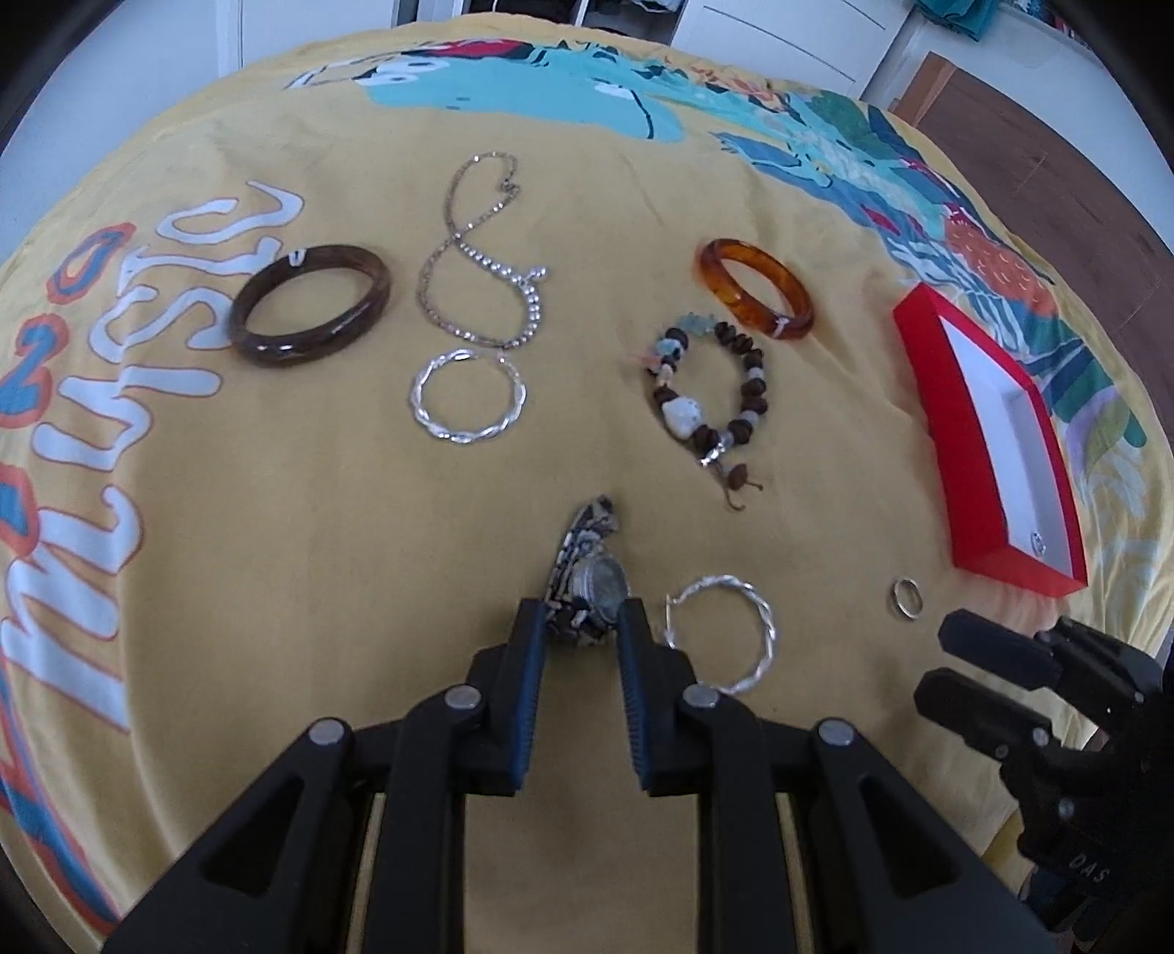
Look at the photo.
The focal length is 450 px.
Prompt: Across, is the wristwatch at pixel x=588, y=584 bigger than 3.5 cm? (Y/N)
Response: N

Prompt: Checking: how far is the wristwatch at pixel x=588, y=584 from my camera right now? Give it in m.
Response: 0.125 m

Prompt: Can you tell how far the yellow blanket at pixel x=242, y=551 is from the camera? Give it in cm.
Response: 10.6 cm

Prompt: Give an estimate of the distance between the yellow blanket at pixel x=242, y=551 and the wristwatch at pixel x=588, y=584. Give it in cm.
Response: 10.5 cm

